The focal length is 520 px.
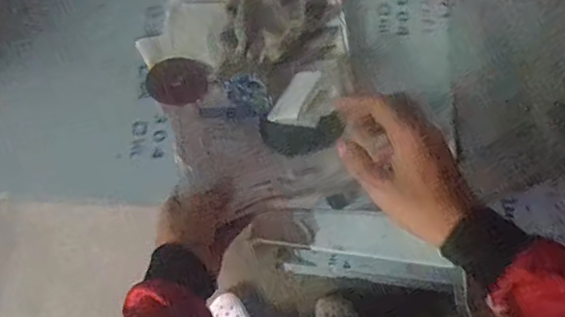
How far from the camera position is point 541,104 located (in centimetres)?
60.9

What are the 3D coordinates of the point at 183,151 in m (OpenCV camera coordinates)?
(-0.106, -0.007, 0.554)

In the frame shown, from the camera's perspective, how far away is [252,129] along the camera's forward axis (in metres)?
0.601

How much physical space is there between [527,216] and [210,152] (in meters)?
0.385

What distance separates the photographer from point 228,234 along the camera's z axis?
0.504 metres

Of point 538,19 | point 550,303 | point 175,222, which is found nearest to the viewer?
point 550,303

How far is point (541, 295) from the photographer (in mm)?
331

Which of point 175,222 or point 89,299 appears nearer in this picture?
point 175,222

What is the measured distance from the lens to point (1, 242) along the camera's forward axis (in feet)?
4.215

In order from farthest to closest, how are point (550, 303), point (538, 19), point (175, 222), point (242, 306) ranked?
1. point (242, 306)
2. point (538, 19)
3. point (175, 222)
4. point (550, 303)

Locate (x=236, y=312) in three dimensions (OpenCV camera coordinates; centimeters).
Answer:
(-11.0, 37.2, 124.5)

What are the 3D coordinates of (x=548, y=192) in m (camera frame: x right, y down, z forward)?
(0.322, 0.041, 0.624)

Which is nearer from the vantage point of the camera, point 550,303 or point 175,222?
point 550,303

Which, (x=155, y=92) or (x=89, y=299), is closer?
(x=155, y=92)

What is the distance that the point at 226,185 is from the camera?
1.745ft

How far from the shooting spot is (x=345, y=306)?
129.0cm

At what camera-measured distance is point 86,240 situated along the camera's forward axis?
52.14 inches

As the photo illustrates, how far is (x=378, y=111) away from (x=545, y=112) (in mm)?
298

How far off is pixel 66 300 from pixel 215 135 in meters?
0.936

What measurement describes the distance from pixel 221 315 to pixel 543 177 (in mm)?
843

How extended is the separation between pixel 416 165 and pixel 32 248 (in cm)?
118.2

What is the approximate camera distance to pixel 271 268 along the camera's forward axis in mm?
1320

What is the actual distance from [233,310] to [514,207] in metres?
0.803
